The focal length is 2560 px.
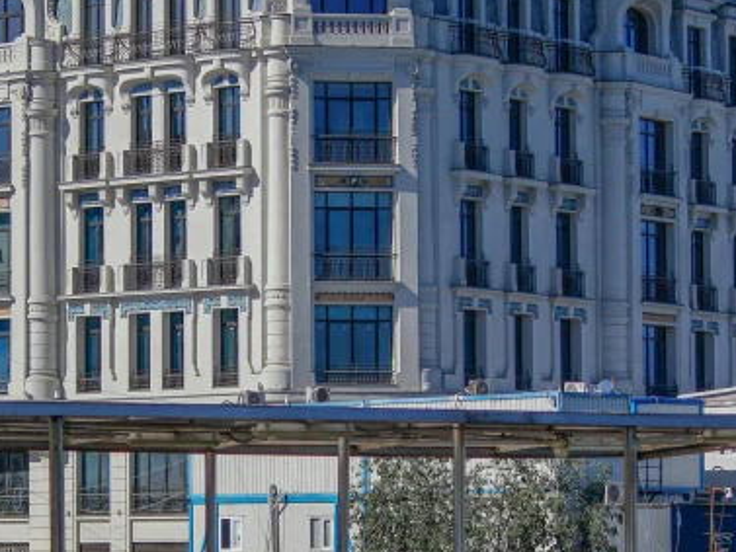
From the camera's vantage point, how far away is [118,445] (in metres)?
28.0

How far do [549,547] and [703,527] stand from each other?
5.25 m

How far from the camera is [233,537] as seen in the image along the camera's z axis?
72.6 meters

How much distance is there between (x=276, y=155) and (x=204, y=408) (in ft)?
186

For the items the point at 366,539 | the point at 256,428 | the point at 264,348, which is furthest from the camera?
the point at 264,348

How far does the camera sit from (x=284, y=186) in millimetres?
78770

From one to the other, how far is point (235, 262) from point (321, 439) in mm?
53006

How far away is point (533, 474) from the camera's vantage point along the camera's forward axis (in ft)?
211

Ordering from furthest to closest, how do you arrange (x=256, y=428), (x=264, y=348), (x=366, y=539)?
(x=264, y=348) → (x=366, y=539) → (x=256, y=428)

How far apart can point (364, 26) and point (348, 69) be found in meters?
1.43

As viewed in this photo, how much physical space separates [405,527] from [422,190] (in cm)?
1740

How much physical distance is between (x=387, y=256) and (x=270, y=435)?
174 feet

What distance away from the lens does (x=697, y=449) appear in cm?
2743

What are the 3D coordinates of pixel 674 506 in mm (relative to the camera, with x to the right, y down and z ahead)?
(7898, 5943, 66447)

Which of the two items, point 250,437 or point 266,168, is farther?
point 266,168

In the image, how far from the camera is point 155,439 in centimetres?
2757

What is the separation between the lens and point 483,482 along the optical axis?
214 ft

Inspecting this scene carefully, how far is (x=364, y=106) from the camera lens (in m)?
79.9

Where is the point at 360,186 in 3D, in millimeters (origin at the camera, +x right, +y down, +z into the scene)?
(-243, -2785, 79377)

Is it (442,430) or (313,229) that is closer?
(442,430)

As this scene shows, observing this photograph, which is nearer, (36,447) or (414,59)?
(36,447)

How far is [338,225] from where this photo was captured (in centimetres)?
7954

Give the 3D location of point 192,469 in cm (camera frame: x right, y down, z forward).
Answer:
(-519, 571, 7542)
